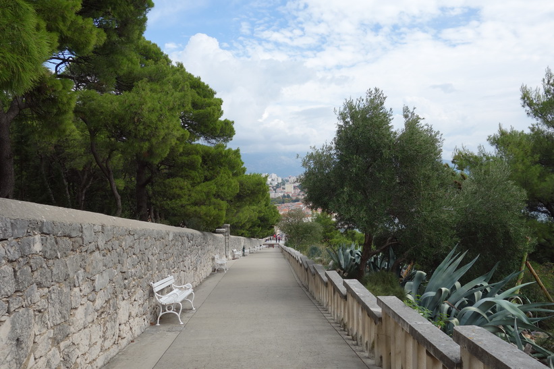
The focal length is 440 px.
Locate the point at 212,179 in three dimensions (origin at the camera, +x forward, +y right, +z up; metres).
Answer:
(18.88, -2.74, 0.20)

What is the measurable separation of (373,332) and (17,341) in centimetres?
388

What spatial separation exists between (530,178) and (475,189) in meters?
3.97

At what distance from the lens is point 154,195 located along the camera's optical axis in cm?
1758

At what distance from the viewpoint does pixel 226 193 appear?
62.8ft

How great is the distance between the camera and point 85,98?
31.8ft

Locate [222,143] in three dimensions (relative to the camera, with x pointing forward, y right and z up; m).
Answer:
(19.94, -2.47, 1.86)

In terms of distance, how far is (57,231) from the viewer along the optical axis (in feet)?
13.7

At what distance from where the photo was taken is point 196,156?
17.3 metres

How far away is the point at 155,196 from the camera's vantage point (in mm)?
17438

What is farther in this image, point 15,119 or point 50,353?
point 15,119

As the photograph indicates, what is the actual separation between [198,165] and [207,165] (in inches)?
55.7

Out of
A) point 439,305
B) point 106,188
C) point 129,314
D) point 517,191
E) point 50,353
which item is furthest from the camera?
point 106,188

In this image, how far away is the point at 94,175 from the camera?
1983 cm

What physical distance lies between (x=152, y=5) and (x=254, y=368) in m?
8.57

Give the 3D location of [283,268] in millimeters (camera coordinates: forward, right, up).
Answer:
(20984, 321, -4010)

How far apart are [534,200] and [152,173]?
1412 cm

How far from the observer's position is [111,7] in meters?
9.15

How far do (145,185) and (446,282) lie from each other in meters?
11.9

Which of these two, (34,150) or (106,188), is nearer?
(34,150)

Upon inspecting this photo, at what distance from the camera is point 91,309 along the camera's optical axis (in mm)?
5020

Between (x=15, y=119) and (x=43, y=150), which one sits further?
(x=43, y=150)

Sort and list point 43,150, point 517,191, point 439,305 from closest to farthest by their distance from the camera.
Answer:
point 439,305
point 517,191
point 43,150
